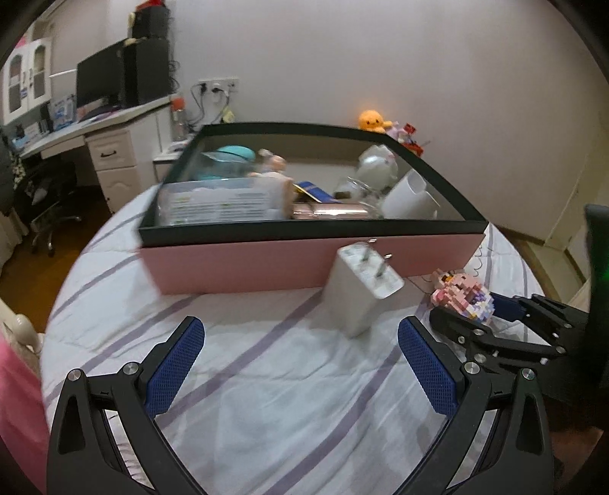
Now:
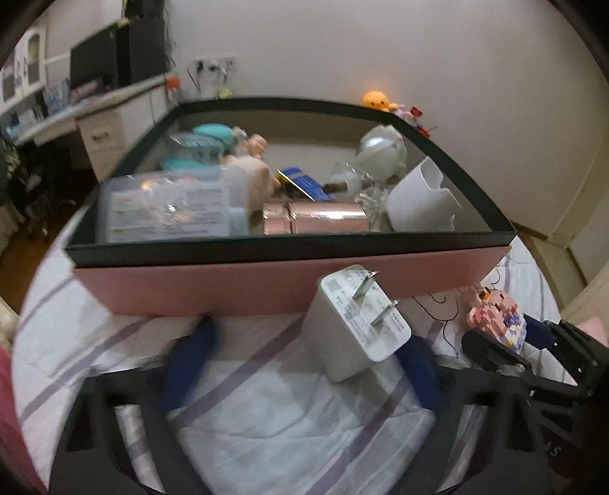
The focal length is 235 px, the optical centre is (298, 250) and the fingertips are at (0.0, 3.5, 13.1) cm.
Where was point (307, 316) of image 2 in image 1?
[327, 285]
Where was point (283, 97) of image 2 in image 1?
[291, 122]
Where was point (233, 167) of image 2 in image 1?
[267, 178]
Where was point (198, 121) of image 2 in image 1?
[221, 142]
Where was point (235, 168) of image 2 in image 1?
[269, 178]
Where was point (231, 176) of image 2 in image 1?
[268, 184]
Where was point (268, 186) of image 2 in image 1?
[290, 194]
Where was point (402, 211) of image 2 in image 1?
[394, 211]
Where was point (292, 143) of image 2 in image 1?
[302, 163]
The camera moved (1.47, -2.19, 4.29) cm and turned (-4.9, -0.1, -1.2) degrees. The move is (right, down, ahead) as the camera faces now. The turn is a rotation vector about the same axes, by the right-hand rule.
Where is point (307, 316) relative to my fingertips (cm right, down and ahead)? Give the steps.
Match in image 1: (327, 285)
Lens distortion: small
Without the rotation = (327, 285) rotated by (4.9, 0.1, 1.2) degrees = (327, 265)
Disparity in y = 265 - 316 = -51 px
Pixels from centre = 265 - 250 = 15 px
Depth = (focal length * move down - pixels from centre * move ahead) / disparity = (235 * (-2.19) - 15 * 4.29) / (-51) = (-514.65 - 64.35) / (-51) = -579 / (-51) = 11.4 cm
Right of the camera = (x - centre x) * depth / focal length = (307 - 298) * 11.4 / 235 = 0.4 cm
Down from the camera = (y - centre y) * depth / focal length = (316 - 250) * 11.4 / 235 = 3.2 cm
From the fingertips = (right, down, depth) - fingertips = (0.4, 3.2, 11.4) - (0.0, 3.5, 13.1) = (0.4, -0.3, -1.7) cm
Is that point where the fingertips would close? yes
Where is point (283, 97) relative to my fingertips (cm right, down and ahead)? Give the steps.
Match in image 1: (291, 122)
Lens distortion: too large to triangulate
Estimated depth ≈ 23.0 cm
Right of the camera ≈ -1.8 cm
Down from the camera ≈ -17.8 cm
From the fingertips = (right, down, depth) - fingertips = (-1.8, -17.8, 23.0) - (0.0, 3.5, 13.1) = (-1.8, -21.3, 9.9) cm
Is that point where the fingertips would close? no
